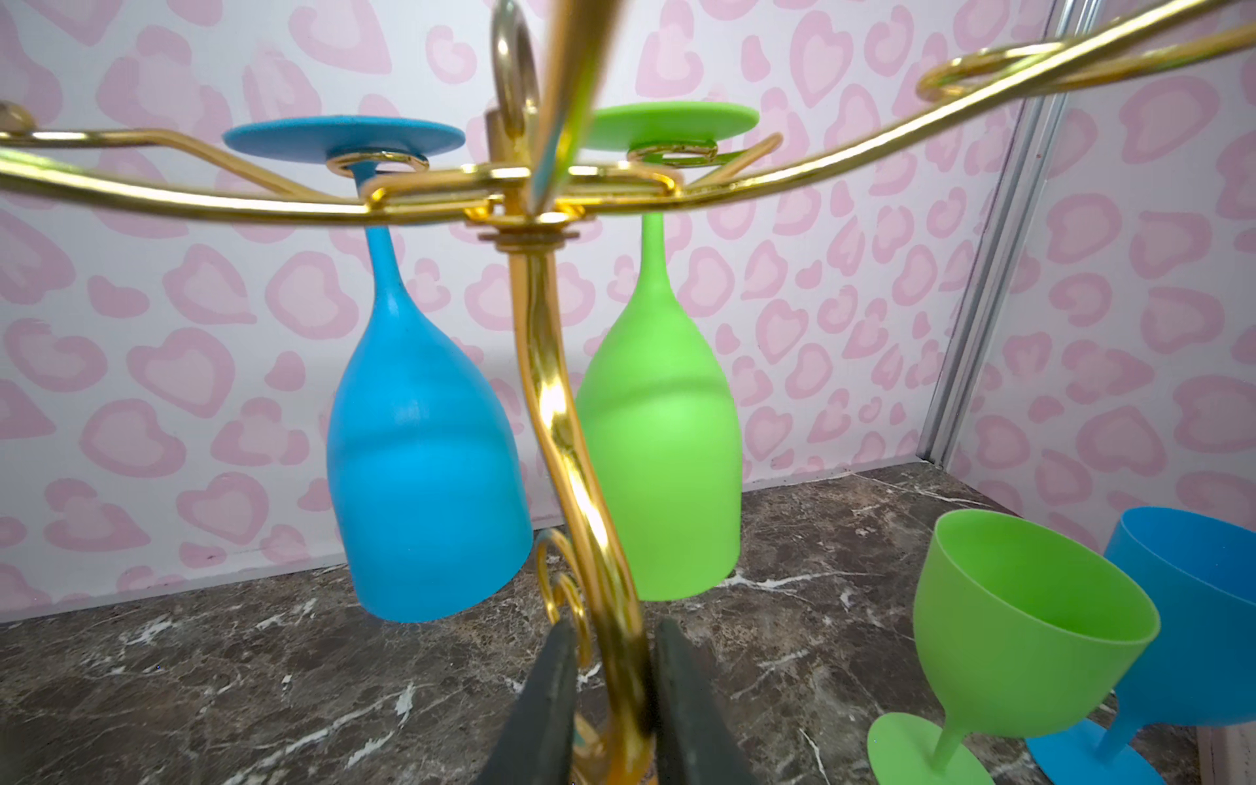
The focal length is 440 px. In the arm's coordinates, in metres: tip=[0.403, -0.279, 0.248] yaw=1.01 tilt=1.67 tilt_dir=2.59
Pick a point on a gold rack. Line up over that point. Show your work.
Gold rack: at (525, 194)
Going straight down, the gripper lands: below the image
Gap right in the image ≈ -0.015 m
Gap up in the image ≈ 0.002 m
Image right, in the arm's axes = (cos(yaw), sin(yaw)) = (cos(1.01), sin(1.01)) = (0.532, 0.847)
Image up, in the arm's axes = (-sin(yaw), cos(yaw)) = (-0.847, 0.532)
Move = gap right · image right + gap up · image up = -0.015 · (0.532, 0.847) + 0.002 · (-0.847, 0.532) = (-0.010, -0.012) m
Goal = tip + move = (0.403, -0.279) + (-0.010, -0.012) = (0.393, -0.291) m
Distance to move = √((-0.010)² + (-0.012)²) = 0.016 m
Lined up already (within 0.02 m)? 0.016 < 0.02, so yes
